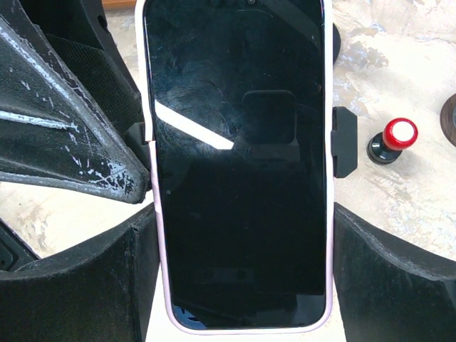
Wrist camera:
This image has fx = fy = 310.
To approach the side clamp from the side away from the phone, do I come in from the left or right, in the camera view?
Answer:
right
Is the x-value of the phone larger than that of the side clamp in the image?
Answer:
no
